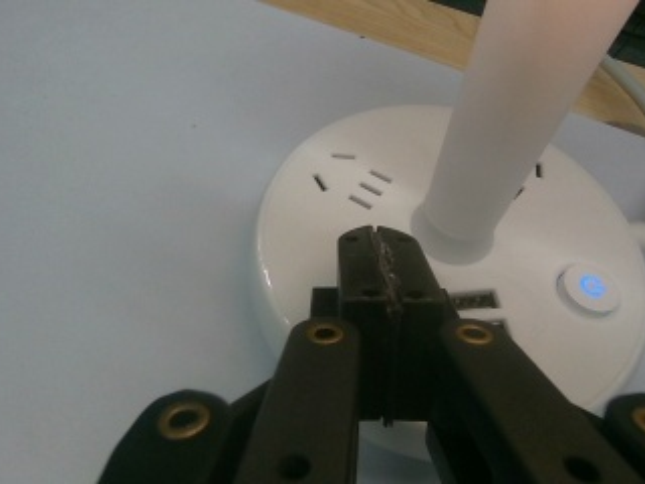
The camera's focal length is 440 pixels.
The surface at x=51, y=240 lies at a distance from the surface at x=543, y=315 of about 162 mm.
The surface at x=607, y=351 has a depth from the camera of 111 mm.
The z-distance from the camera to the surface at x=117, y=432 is 123 mm.
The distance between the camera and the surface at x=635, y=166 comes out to 193 mm.
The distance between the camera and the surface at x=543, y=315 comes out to 116 mm.
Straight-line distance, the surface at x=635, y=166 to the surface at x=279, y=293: 176 mm.
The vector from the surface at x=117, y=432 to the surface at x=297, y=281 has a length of 66 mm.
